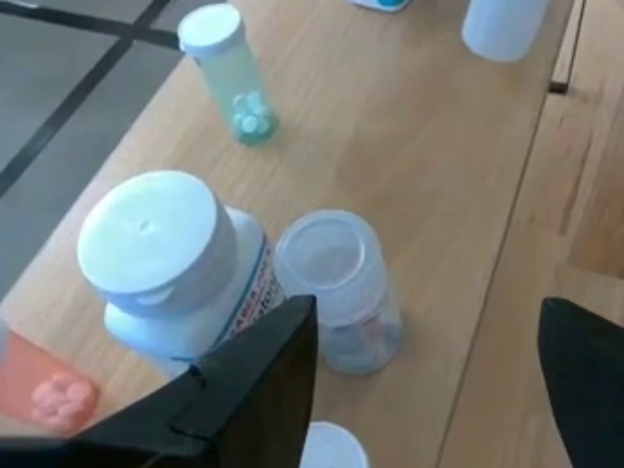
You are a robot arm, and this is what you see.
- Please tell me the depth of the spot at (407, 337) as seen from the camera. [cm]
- 21.5 cm
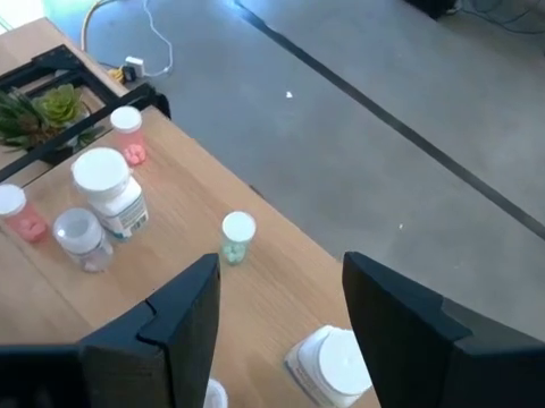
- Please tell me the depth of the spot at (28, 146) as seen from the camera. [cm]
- 43.4 cm
